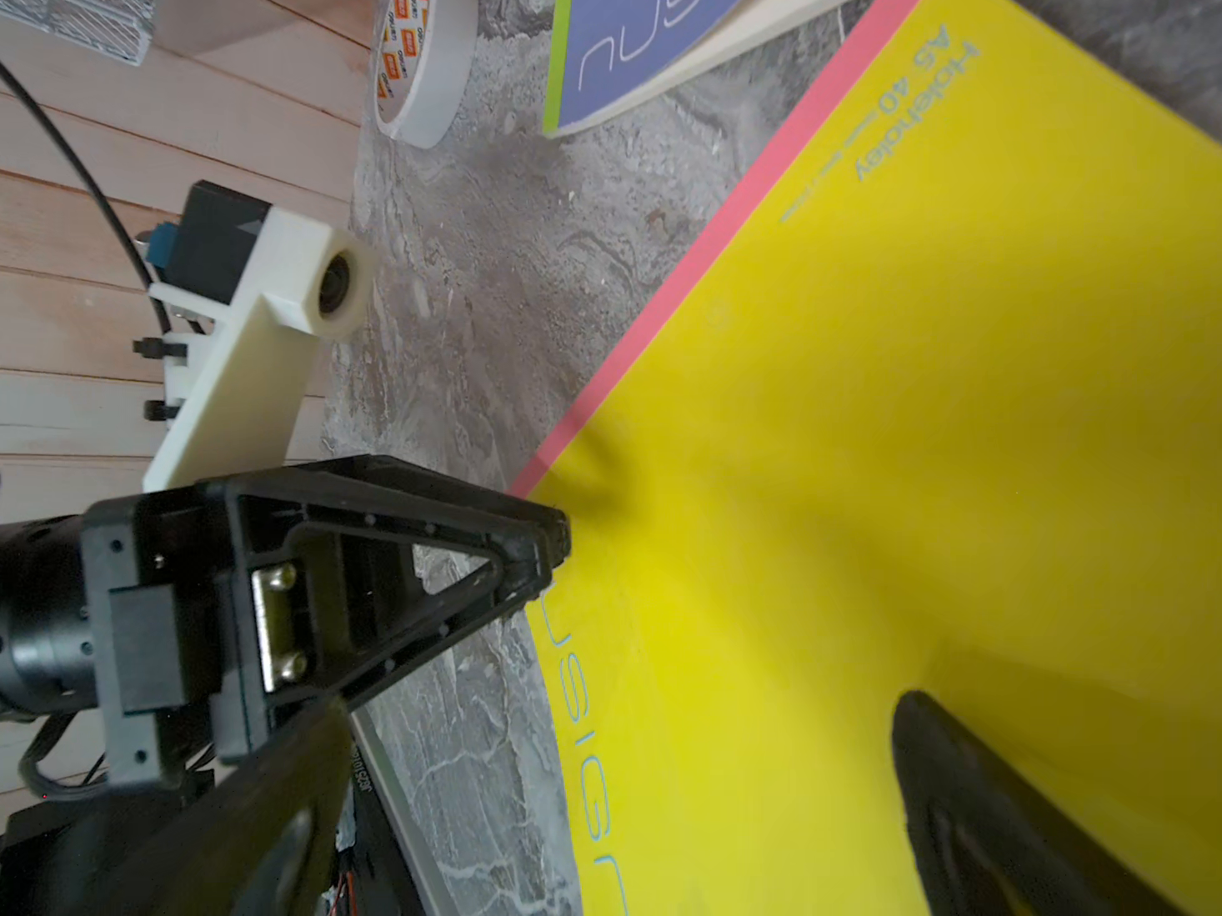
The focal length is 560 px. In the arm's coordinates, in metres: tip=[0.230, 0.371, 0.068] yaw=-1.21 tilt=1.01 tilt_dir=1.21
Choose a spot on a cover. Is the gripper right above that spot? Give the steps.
Cover: at (981, 436)
Where the gripper would land: (806, 667)
Gap right in the picture ≈ 0.038 m
Gap up in the picture ≈ 0.048 m
Picture right, in the arm's axes = (cos(yaw), sin(yaw)) = (cos(-1.21), sin(-1.21)) = (0.353, -0.936)
Picture up, in the arm's axes = (-sin(yaw), cos(yaw)) = (0.936, 0.353)
Move = gap right × picture right + gap up × picture up = 0.038 × (0.353, -0.936) + 0.048 × (0.936, 0.353) = (0.058, -0.019) m
Goal = tip + move = (0.230, 0.371) + (0.058, -0.019) = (0.288, 0.352) m
Length of the move = √(0.058² + (-0.019)²) = 0.061 m
Lined up (within 0.02 m)? 0.061 ≥ 0.02, so no
